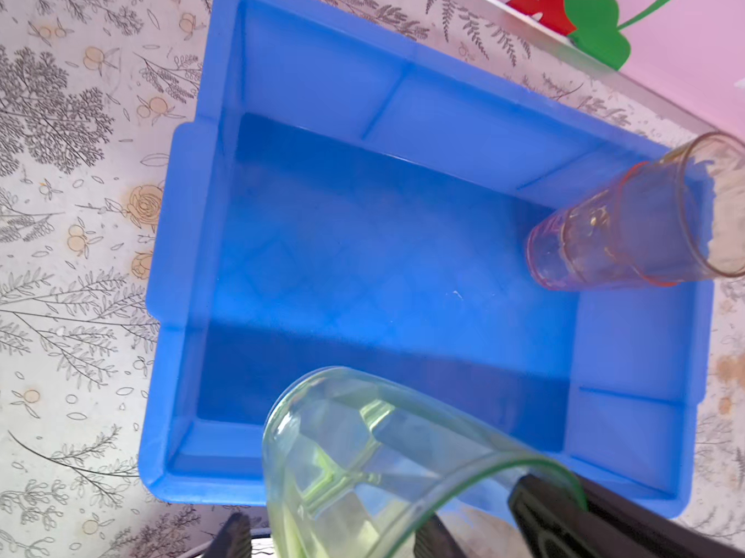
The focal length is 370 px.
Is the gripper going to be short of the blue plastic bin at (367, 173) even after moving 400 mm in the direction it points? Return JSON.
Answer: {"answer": false}
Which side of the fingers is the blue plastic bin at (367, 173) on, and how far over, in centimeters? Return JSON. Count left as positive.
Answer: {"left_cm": -2.9}
